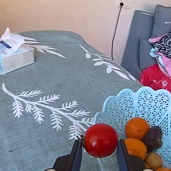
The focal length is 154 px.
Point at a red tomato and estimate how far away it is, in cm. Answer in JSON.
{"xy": [101, 143], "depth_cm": 11.3}
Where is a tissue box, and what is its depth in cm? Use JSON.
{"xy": [10, 56], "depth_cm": 29.8}
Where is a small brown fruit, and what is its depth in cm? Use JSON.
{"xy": [153, 160], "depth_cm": 19.2}
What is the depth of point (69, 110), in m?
0.27
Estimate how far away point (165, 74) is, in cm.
131.8
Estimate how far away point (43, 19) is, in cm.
96.9
